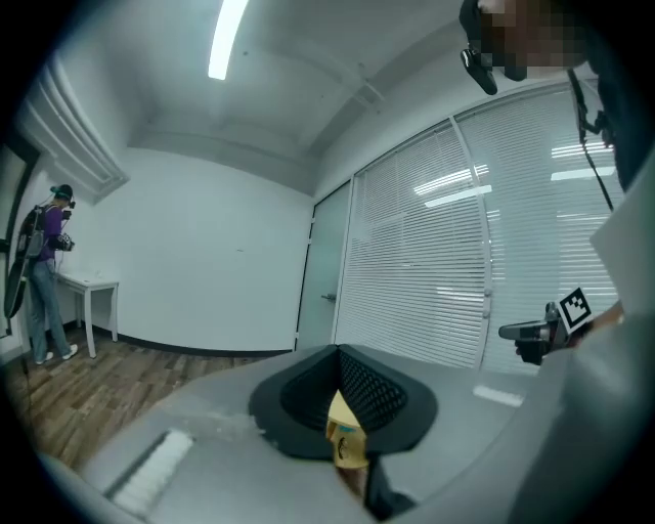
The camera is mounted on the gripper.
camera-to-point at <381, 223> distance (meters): 1.1
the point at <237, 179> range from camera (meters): 1.7
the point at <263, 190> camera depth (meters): 1.9
